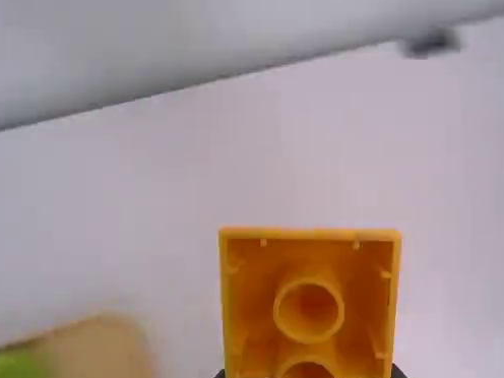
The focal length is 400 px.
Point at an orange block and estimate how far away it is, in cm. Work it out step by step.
Pixel: (310, 351)
Edges: (225, 355), (392, 355)
Span in the image = 392 - 225 = 167 px
Actual span ≈ 3.2 cm
Depth = focal length · actual span / span in the image = 400 · 3.2 / 167 = 7.7 cm
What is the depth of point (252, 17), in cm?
35.7
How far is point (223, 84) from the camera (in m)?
0.395
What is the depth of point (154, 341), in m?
0.312
